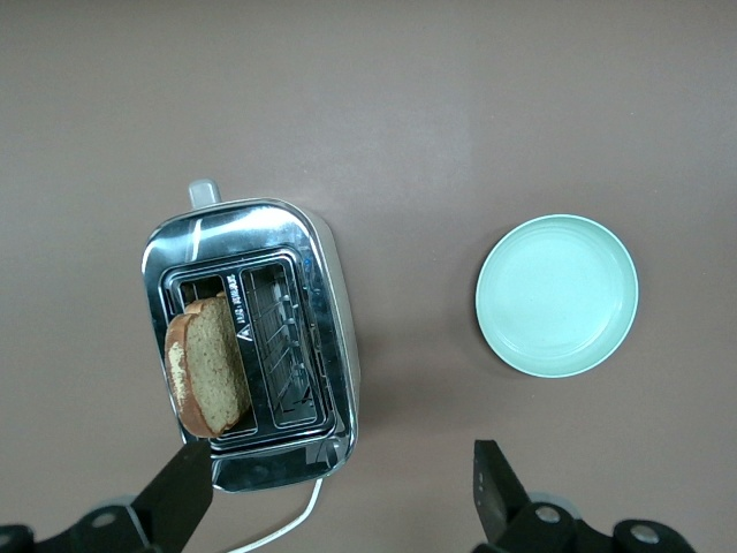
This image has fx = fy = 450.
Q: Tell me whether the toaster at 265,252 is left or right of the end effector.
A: left
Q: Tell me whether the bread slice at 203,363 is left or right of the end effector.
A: left
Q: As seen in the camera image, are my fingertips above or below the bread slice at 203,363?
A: below
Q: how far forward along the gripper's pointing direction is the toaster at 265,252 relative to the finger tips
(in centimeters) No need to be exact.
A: 20 centimeters
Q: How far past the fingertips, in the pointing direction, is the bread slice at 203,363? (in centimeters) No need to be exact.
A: 18 centimeters
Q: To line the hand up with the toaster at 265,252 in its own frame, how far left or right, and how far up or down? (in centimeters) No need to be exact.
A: left: 8 centimeters, up: 7 centimeters
